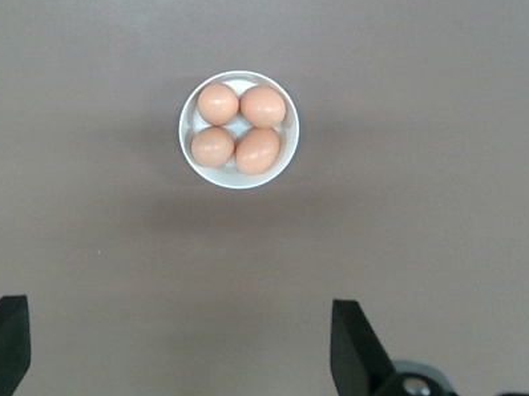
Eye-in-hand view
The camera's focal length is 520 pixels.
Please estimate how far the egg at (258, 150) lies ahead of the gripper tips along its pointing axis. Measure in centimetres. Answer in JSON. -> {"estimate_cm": 35.5}
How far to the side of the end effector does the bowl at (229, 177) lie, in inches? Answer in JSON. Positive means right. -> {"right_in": 1.0}
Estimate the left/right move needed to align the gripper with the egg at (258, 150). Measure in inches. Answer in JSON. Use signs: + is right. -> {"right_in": 2.1}
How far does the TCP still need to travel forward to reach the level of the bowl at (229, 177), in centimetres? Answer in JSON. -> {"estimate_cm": 36.6}
